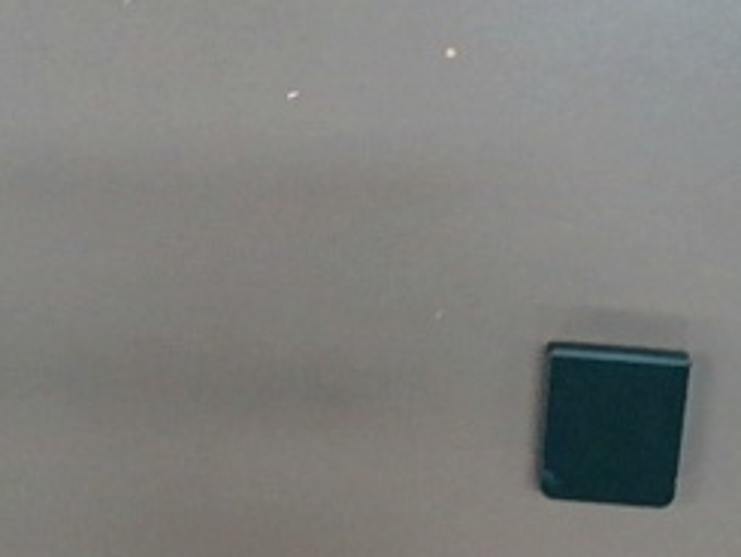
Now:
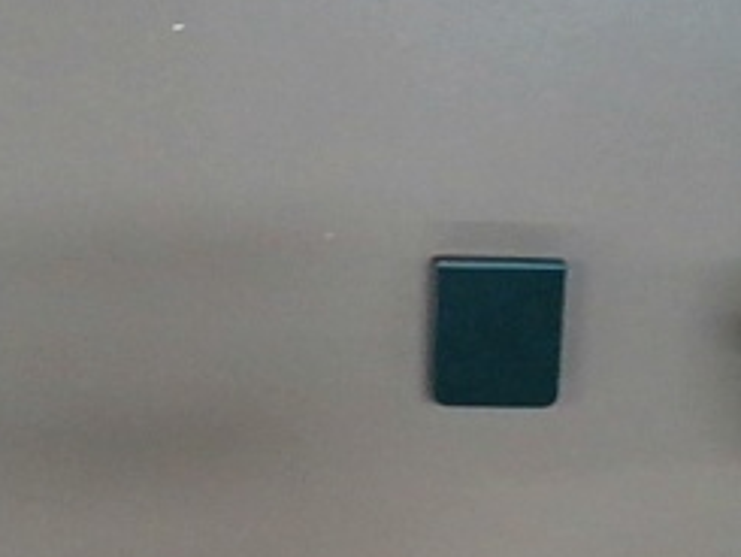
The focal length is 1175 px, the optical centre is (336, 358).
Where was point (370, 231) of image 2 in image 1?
[482, 312]
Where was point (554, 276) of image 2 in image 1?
[678, 371]
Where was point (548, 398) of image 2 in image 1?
[664, 497]
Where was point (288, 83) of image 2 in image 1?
[404, 155]
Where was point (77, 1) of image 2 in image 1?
[191, 64]
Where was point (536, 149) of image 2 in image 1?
[665, 236]
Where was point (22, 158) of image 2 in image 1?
[130, 221]
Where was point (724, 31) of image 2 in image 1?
out of view
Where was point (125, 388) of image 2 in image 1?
[223, 456]
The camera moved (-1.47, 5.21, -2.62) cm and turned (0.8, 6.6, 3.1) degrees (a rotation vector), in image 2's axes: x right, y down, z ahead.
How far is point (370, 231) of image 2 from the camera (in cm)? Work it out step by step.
Match in image 1: (482, 312)
Lens distortion: small
Corrected for the turn = (482, 312) rotated by (-0.8, -6.6, -3.1) degrees = (344, 325)
Disparity in y = 325 − 231 = 94 px
Pixels from centre = 325 − 358 = -33 px
Depth = (focal length × move down − pixels from centre × move ahead) ÷ disparity = (1175 × 5.21 − (-33) × (-2.62)) ÷ 94 = (6121.75 − 86.46) ÷ 94 = 6035.29 ÷ 94 = 64.2 cm
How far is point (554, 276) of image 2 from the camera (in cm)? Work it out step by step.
Match in image 1: (678, 371)
Lens distortion: small
Corrected for the turn = (678, 371) rotated by (-0.8, -6.6, -3.1) degrees = (536, 372)
Disparity in y = 372 − 276 = 96 px
Pixels from centre = 372 − 358 = 14 px
Depth = (focal length × move down − pixels from centre × move ahead) ÷ disparity = (1175 × 5.21 − 14 × (-2.62)) ÷ 96 = (6121.75 − (-36.68)) ÷ 96 = 6158.43 ÷ 96 = 64.2 cm
